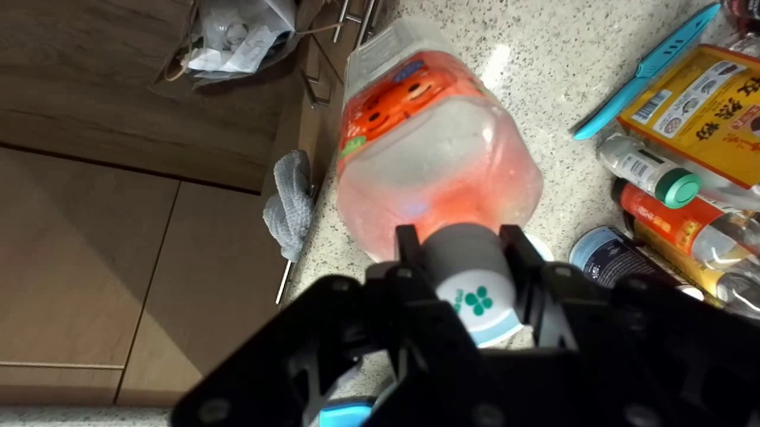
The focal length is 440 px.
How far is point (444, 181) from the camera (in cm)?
17.5
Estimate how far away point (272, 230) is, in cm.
61.6
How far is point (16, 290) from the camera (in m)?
0.73
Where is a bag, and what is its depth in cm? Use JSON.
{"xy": [243, 35], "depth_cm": 75.7}
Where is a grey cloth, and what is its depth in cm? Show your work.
Pixel: (289, 204)
Endpoints: (280, 247), (304, 151)
Span in pixels = sqrt((304 - 280)^2 + (247 - 151)^2) = 99 px
True span: about 14.3 cm
Distance = focal length * true span / span in pixels = 440 * 14.3 / 99 = 63.6 cm
